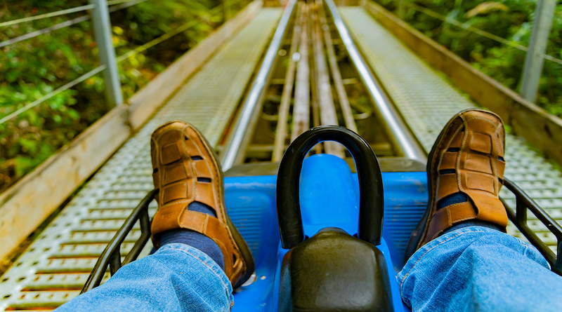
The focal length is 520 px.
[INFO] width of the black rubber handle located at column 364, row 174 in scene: 13.0cm.
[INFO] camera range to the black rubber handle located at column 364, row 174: 63.8cm.
